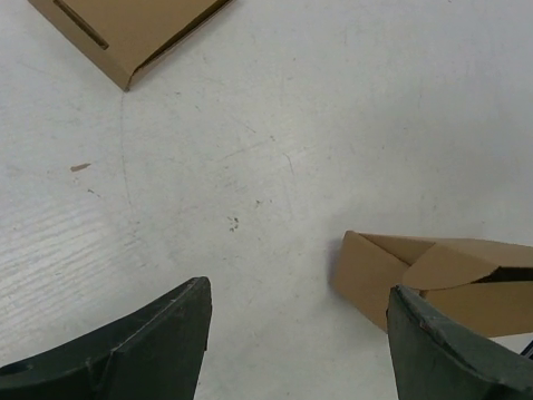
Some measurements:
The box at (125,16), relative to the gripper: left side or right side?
Left.

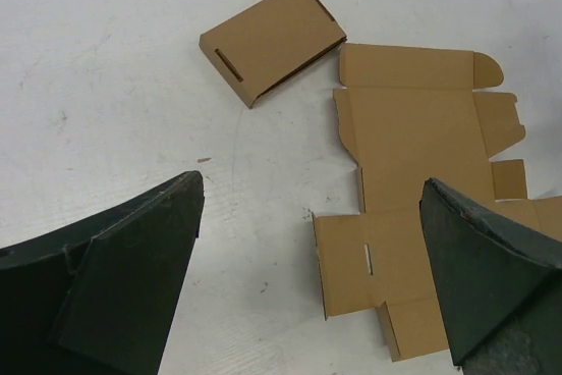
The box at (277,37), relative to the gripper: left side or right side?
Left.

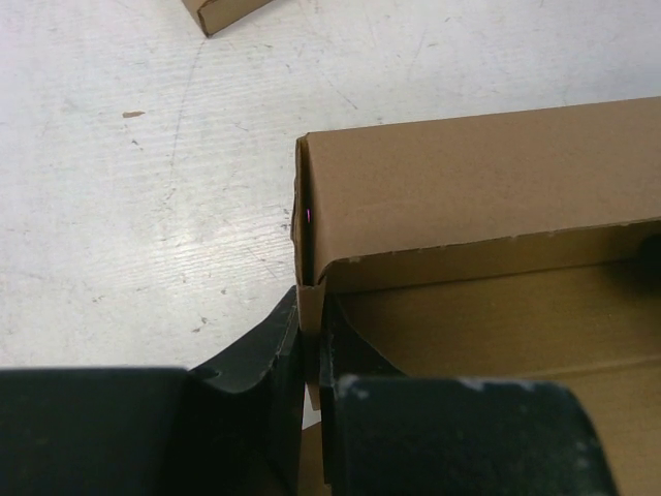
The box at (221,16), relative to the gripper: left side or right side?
Left.

